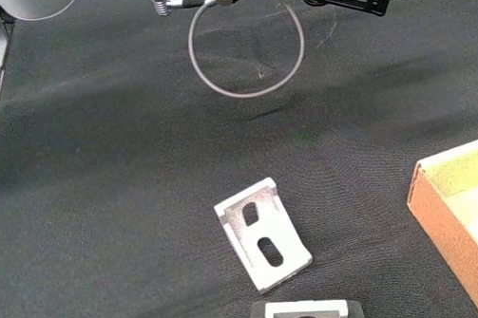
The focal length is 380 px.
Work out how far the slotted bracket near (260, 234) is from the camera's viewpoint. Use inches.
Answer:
8.9 inches
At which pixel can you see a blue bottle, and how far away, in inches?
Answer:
not in view
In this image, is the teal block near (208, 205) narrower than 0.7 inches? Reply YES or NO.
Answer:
not in frame
